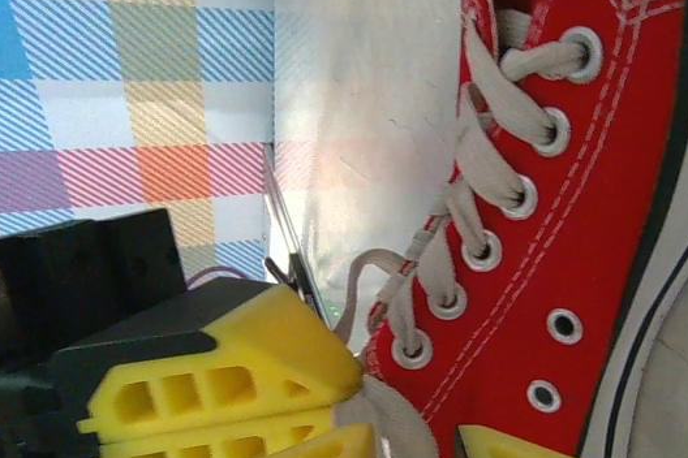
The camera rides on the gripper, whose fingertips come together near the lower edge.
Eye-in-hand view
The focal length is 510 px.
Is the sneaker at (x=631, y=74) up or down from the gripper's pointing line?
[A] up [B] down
[A] up
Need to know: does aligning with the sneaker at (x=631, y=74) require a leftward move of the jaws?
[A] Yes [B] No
[B] No
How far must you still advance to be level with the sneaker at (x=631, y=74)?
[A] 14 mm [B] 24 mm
[B] 24 mm
